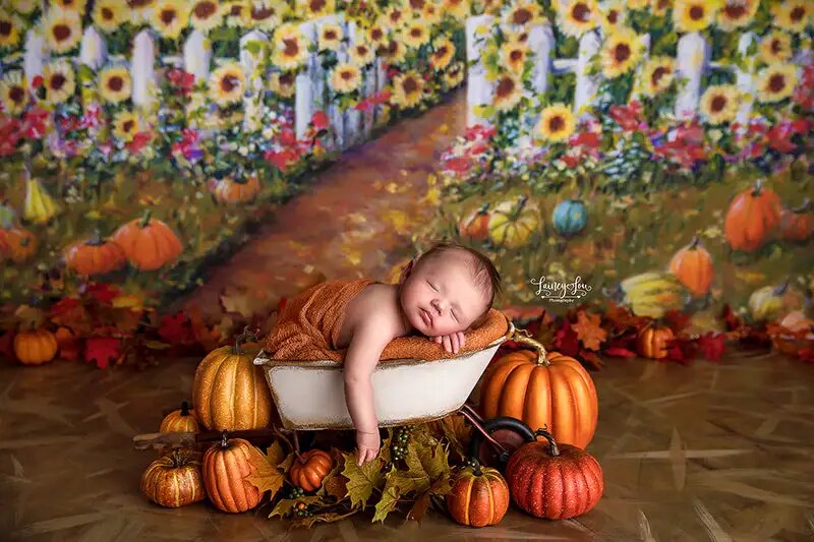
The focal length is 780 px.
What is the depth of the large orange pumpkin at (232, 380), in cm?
217.6
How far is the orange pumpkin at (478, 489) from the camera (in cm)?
197.6
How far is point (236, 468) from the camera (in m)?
2.020
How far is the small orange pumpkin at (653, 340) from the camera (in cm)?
344.3
